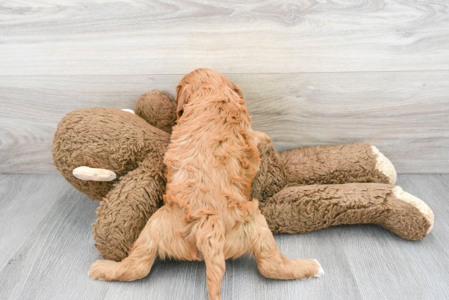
How about the brown teddy bear, does it exceed 100 mm across?
Yes
Need to know how long the brown teddy bear is before moving on. Answer in millimeters. Number only.
630
